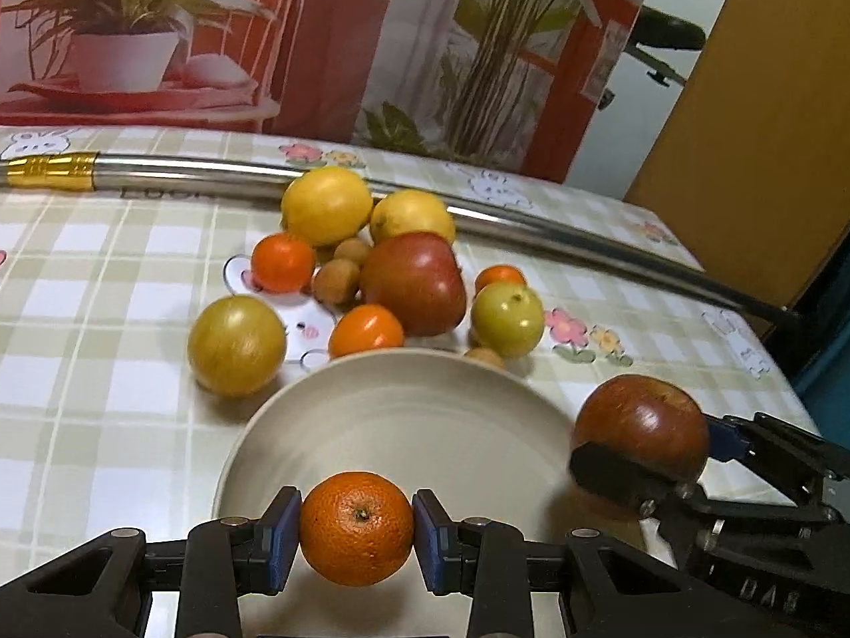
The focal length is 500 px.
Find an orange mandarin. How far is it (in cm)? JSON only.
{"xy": [357, 527], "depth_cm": 13.5}
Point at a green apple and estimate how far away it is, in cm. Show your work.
Position in the image: (507, 319)
Opposite edges: (507, 281), (507, 358)
Size in the image = 358 − 281 = 77 px
Actual size ≈ 4.6 cm
Distance from the camera = focal length × actual size ÷ size in the image = 500 × 4.6 ÷ 77 = 29.9 cm
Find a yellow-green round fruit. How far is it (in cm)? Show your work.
Position in the image: (237, 344)
Opposite edges: (208, 392), (264, 301)
Size in the image = √((264 − 208)² + (392 − 301)²) = 107 px
Actual size ≈ 4.8 cm
Distance from the camera = focal length × actual size ÷ size in the image = 500 × 4.8 ÷ 107 = 22.4 cm
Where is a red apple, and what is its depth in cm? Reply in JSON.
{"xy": [416, 283], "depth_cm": 25.9}
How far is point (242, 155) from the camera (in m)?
0.406
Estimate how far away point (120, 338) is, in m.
0.245
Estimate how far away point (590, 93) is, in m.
0.642
